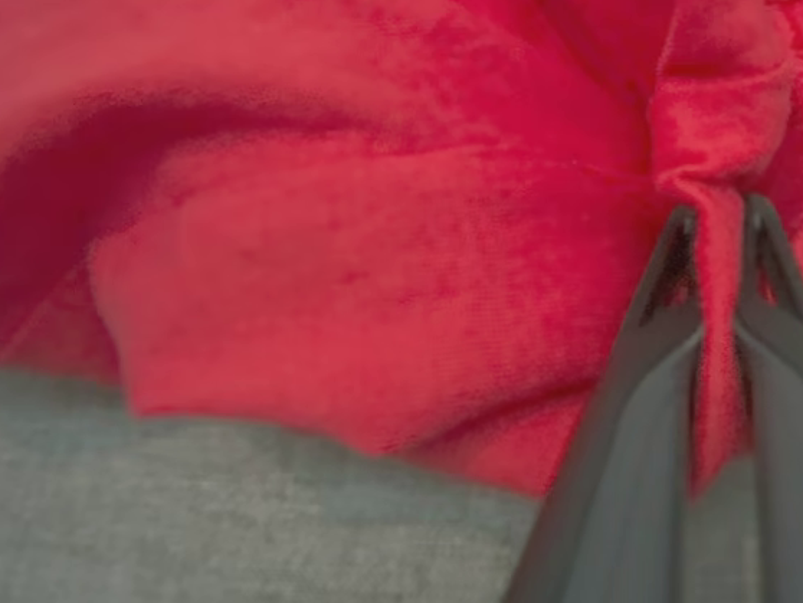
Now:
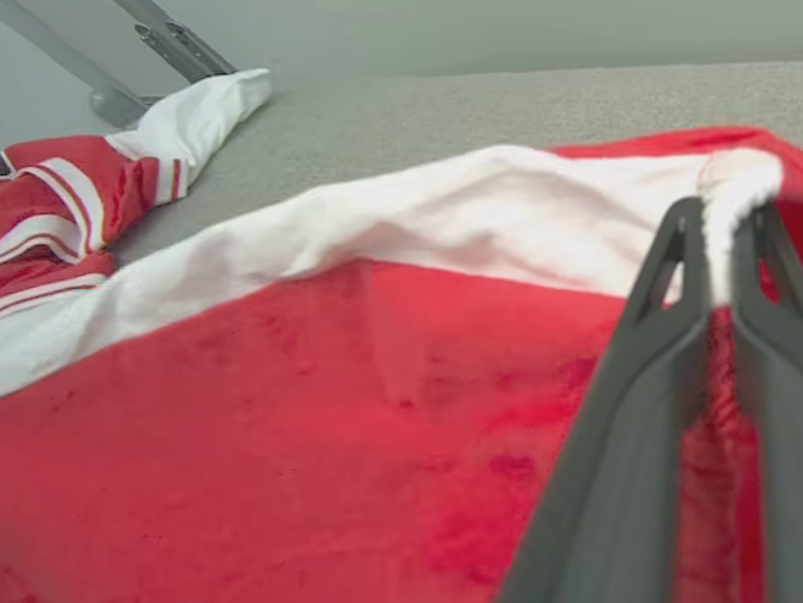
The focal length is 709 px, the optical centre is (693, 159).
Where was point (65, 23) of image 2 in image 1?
out of view
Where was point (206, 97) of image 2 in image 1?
out of view
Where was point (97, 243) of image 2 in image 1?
out of view
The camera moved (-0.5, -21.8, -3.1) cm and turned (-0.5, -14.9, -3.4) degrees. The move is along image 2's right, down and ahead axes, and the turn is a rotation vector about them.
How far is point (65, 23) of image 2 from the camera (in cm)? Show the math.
In image 1: out of view, so can't triangulate
Depth by eye ≈ 86.0 cm
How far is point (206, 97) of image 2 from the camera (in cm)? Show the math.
In image 1: out of view, so can't triangulate
Depth by eye ≈ 48.6 cm
